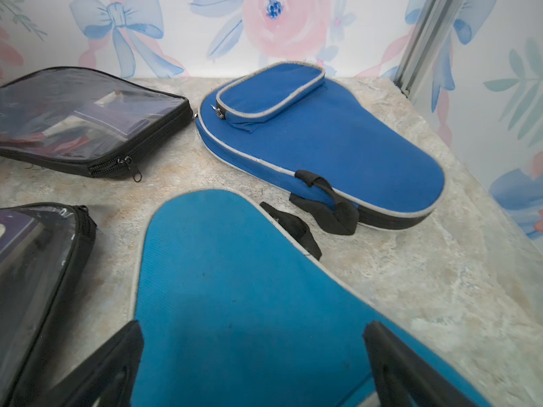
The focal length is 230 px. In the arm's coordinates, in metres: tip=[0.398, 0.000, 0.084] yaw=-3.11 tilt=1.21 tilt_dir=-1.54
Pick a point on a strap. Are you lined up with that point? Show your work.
Strap: at (297, 229)
Spot straight below the gripper: (262, 358)
Error right in the image ≈ 0.030 m
Error up in the image ≈ 0.092 m
Image right, in the arm's axes = (cos(yaw), sin(yaw)) = (cos(-3.11), sin(-3.11)) = (-1.000, -0.032)
Image up, in the arm's axes = (-sin(yaw), cos(yaw)) = (0.032, -1.000)
Move = error right × image right + error up × image up = 0.030 × (-1.000, -0.032) + 0.092 × (0.032, -1.000) = (-0.027, -0.093) m
Goal = tip + move = (0.398, 0.000) + (-0.027, -0.093) = (0.371, -0.093) m
Distance to move = √((-0.027)² + (-0.093)²) = 0.097 m
Lined up (within 0.02 m)? 0.097 ≥ 0.02, so no
